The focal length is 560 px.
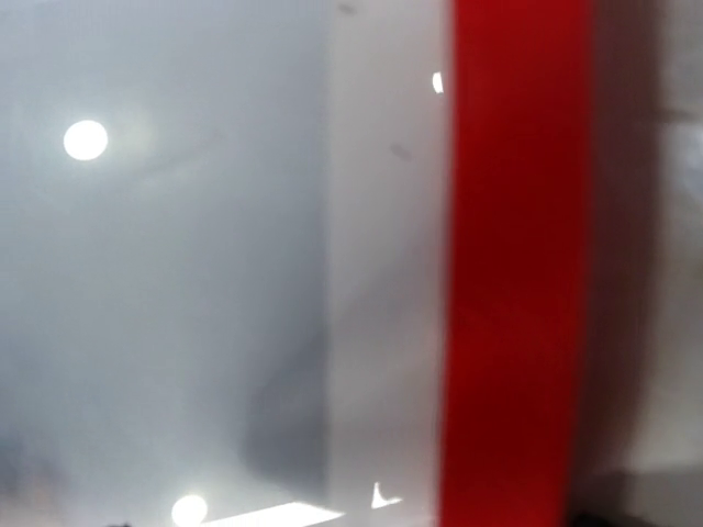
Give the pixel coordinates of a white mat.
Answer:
[385, 275]

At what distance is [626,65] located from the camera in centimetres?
8.2

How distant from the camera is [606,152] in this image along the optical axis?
8.7cm

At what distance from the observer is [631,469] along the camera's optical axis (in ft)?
0.28

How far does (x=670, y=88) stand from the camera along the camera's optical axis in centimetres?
7.7

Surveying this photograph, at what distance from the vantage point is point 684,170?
7.7cm

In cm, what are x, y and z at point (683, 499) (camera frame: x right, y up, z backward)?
(5.5, -3.8, -7.9)

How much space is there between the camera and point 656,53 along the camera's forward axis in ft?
0.26

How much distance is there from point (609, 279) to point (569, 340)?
16 millimetres

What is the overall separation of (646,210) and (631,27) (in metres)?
0.03

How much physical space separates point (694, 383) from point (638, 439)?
0.047 ft

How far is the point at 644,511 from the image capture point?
85 mm

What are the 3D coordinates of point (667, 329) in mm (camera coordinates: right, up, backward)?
(51, -10, -81)

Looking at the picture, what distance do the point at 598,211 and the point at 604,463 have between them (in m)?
0.04

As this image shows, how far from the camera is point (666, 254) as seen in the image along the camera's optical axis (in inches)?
3.17
